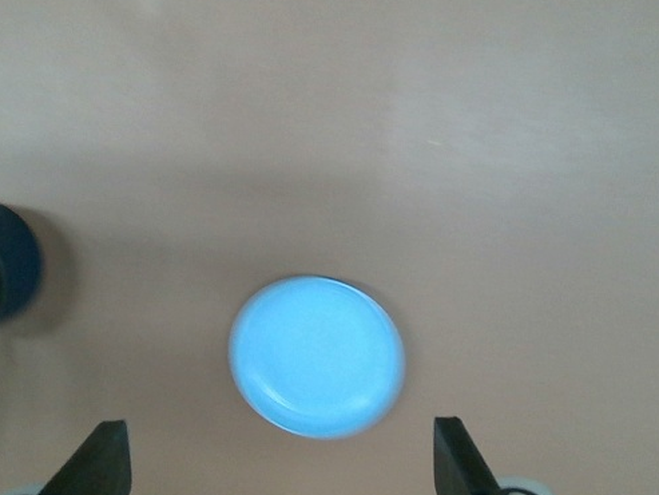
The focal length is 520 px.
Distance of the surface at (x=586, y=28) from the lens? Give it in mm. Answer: 545 mm
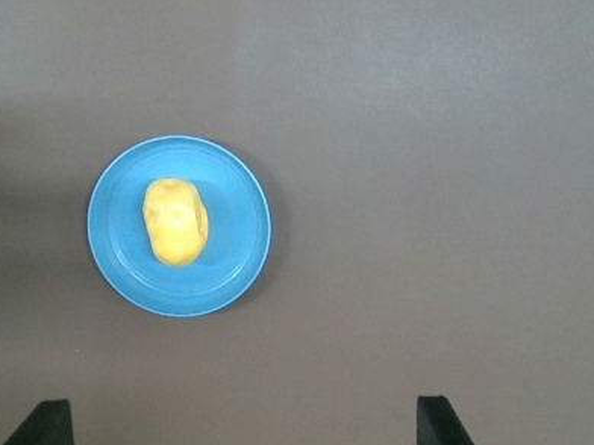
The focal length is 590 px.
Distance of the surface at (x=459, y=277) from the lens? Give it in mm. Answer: 659 mm
